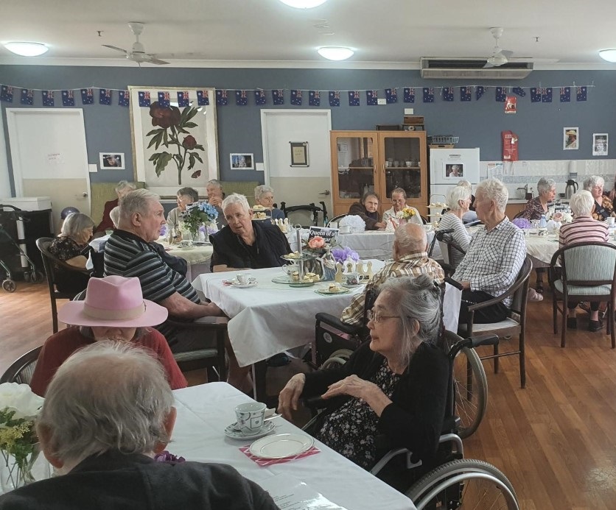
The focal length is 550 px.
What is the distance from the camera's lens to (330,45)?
7402 mm

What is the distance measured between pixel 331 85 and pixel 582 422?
22.4ft

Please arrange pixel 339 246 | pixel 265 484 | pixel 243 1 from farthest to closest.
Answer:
1. pixel 243 1
2. pixel 339 246
3. pixel 265 484

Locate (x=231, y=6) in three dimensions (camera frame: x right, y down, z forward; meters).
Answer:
(-0.76, -2.47, 5.52)

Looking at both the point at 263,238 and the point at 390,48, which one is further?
the point at 390,48

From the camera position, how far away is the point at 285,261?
434cm

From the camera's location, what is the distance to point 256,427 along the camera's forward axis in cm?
153

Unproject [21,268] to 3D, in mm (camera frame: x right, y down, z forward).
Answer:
(-4056, 198, 7836)

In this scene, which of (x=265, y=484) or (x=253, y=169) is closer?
(x=265, y=484)

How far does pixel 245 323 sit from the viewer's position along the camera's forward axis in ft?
9.81

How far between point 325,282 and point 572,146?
745 centimetres

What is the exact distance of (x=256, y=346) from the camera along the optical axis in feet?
9.86

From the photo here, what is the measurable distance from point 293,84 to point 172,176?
238cm

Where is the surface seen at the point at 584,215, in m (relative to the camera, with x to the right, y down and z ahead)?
(2.27, -0.32, 4.55)

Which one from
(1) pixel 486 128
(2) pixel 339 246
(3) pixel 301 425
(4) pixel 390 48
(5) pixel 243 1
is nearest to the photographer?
(3) pixel 301 425

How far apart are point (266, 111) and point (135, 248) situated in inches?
243

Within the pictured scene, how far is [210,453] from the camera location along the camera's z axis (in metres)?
1.45

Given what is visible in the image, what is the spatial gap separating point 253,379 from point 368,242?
9.55ft

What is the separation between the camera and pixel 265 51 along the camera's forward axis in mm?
7836

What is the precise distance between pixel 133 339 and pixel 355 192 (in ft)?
22.6

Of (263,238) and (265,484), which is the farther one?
(263,238)

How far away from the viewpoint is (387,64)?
8789mm

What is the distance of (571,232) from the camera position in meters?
4.54
